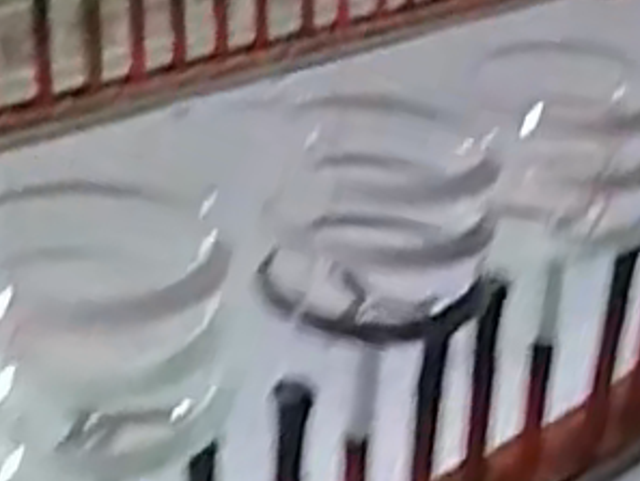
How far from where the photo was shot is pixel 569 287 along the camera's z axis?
2.692 feet

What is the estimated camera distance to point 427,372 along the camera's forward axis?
0.755 m

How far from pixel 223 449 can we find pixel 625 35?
126.8cm

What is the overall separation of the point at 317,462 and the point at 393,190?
0.148 metres

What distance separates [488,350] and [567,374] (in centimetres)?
10.0

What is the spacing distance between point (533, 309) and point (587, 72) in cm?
13.9

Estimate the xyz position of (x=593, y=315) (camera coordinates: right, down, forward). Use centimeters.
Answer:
(16.9, 4.7, 85.5)

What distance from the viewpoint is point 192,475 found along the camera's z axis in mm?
668

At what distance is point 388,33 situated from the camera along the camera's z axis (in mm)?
1586

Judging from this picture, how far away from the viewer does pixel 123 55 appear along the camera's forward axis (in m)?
1.420

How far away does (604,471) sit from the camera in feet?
2.880

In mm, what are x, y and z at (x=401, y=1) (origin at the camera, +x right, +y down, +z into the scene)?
(100, -290, 1705)

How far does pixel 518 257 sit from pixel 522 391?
0.360 feet

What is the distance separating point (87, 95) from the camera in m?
1.391

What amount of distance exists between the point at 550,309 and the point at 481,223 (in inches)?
7.00

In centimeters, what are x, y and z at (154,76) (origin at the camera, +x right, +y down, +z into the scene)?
(-16.6, -16.5, 144.8)

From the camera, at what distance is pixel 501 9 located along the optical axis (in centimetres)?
170.5

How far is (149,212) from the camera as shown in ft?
2.056
